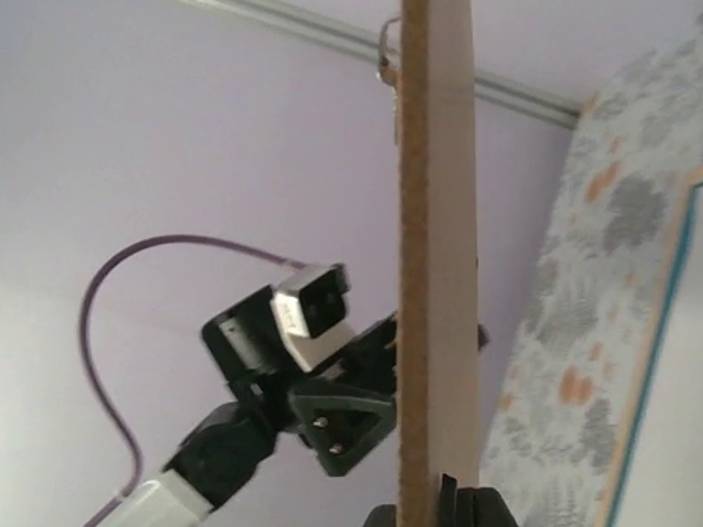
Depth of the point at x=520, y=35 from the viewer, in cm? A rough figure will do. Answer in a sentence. That's 77 cm.
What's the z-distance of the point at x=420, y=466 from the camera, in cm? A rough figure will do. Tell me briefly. Close to 7 cm.
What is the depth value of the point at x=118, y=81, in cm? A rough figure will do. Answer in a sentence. It's about 90 cm away.
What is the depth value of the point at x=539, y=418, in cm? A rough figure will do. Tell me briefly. Approximately 70 cm.
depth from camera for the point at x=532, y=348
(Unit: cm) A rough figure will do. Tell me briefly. Depth: 79 cm.
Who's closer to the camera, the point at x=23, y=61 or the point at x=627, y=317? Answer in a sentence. That would be the point at x=627, y=317.
